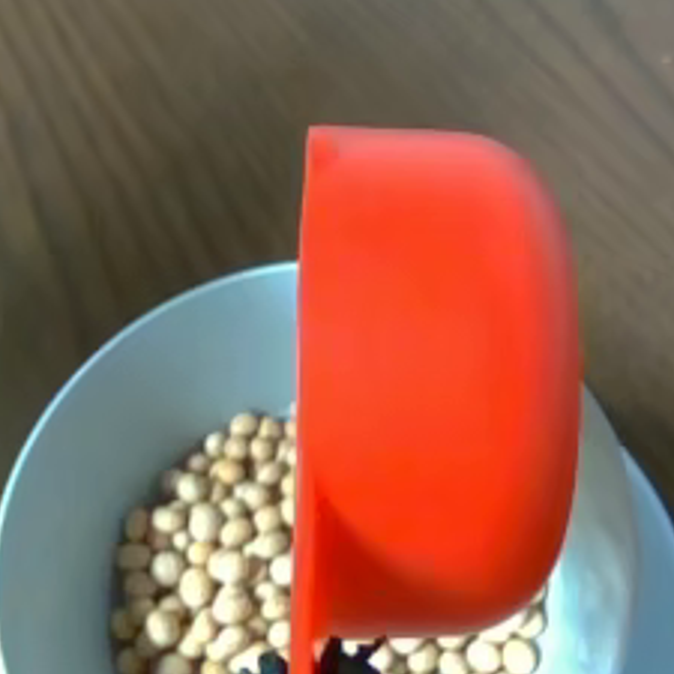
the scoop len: 0.05 m
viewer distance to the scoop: 0.09 m
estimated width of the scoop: 0.03 m
